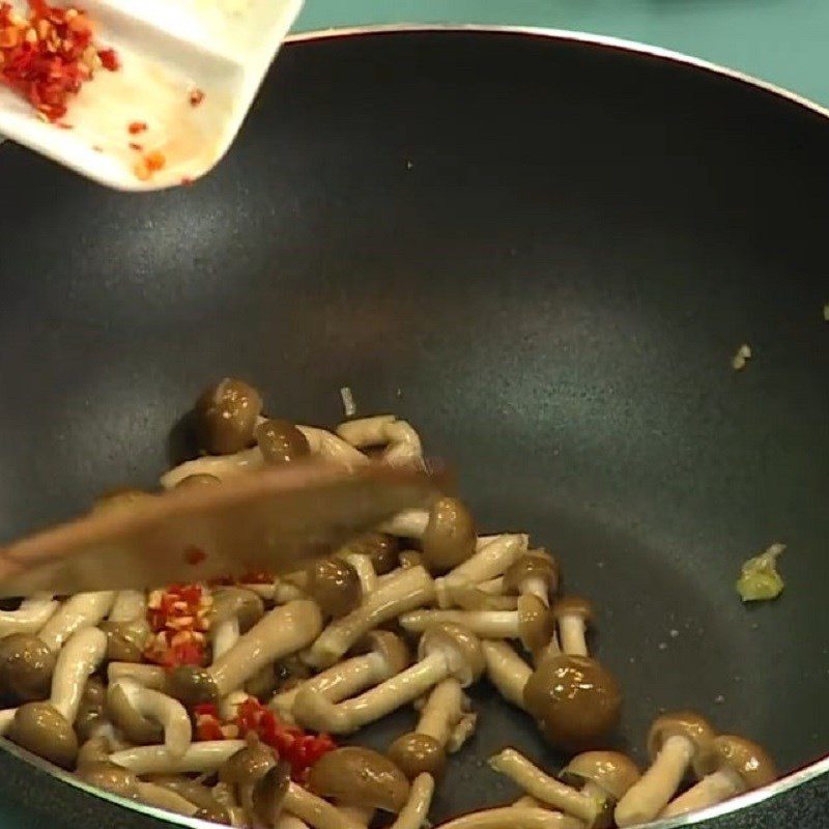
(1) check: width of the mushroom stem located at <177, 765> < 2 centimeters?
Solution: Yep.
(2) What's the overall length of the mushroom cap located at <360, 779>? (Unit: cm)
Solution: 2.7
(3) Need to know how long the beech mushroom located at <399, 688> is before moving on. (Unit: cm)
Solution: 5.6
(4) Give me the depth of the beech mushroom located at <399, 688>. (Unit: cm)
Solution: 62.2
